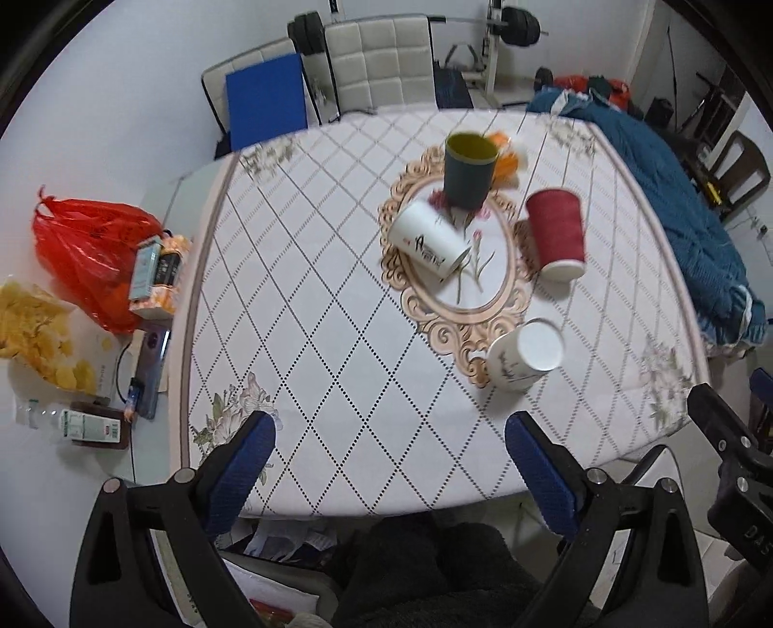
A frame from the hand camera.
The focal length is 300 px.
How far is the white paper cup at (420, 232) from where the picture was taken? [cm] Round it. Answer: 33
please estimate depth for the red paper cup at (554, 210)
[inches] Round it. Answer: 12
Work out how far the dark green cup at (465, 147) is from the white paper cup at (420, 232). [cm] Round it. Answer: 15
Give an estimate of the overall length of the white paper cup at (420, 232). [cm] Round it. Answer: 9
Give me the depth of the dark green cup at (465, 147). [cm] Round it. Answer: 34
